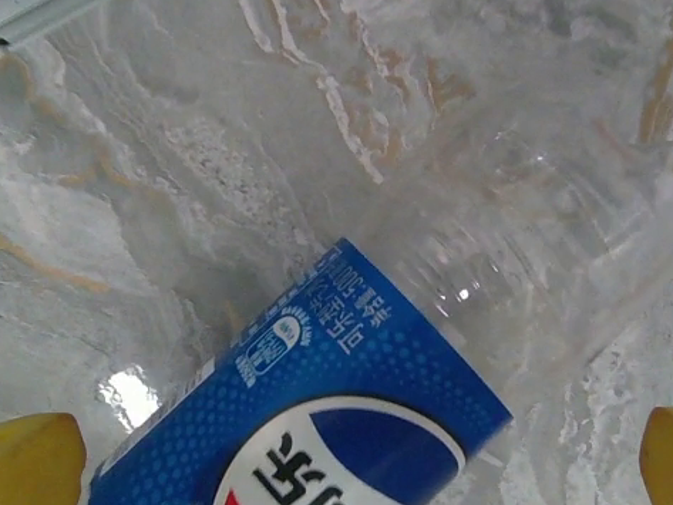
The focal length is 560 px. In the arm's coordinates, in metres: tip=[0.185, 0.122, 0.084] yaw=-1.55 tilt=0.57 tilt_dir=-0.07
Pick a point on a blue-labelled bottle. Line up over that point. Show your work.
Blue-labelled bottle: pixel (359, 447)
Where the gripper would land: (358, 441)
Offset right in the image ≈ 0.000 m
Offset up in the image ≈ 0.000 m
Image right, in the arm's axes = (cos(yaw), sin(yaw)) = (cos(-1.55), sin(-1.55)) = (0.021, -1.000)
Image up, in the arm's axes = (-sin(yaw), cos(yaw)) = (1.000, 0.021)
Move = offset right × image right + offset up × image up = 0.000 × (0.021, -1.000) + 0.000 × (1.000, 0.021) = (0.000, 0.000) m
New position = tip + move = (0.185, 0.122) + (0.000, 0.000) = (0.185, 0.122) m
Length of the move = √(0.000² + 0.000²) = 0.000 m
Lined up before moving (within 0.02 m)? 0.000 < 0.02, so yes
